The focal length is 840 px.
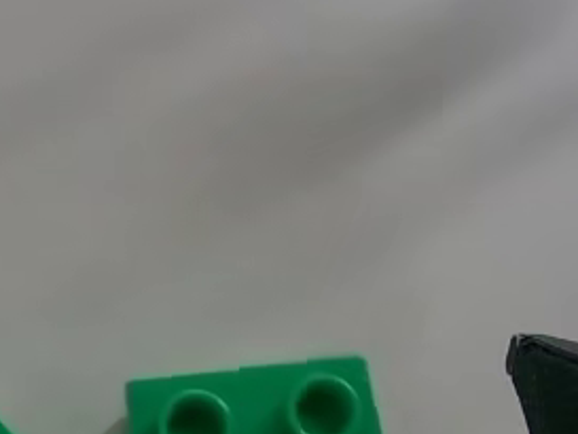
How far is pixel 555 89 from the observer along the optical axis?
0.152 m

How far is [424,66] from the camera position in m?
0.150

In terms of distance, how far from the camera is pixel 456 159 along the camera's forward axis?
5.63 inches

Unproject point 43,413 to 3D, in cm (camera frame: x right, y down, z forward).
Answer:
(-3.5, 2.8, 11.5)

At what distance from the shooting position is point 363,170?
14.0cm

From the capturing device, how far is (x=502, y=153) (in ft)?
0.475

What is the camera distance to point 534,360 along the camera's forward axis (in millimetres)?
100

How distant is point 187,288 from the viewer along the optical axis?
0.127 metres

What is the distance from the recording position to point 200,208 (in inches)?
5.26

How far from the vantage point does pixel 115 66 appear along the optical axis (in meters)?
0.143

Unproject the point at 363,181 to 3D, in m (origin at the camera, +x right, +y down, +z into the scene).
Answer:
(0.012, -0.006, 0.139)

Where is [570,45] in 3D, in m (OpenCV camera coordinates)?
(0.048, -0.029, 0.156)
